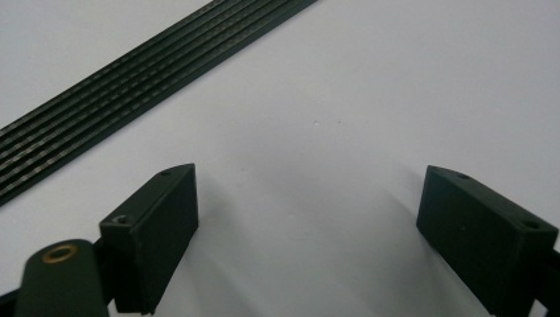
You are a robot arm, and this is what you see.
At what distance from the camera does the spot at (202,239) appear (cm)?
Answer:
10.2cm
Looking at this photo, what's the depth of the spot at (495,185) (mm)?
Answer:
112mm
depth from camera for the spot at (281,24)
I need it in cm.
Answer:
15.6cm
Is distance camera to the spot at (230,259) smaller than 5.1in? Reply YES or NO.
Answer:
YES
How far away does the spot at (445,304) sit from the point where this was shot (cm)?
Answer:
9.4cm
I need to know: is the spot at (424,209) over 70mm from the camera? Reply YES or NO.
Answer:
YES
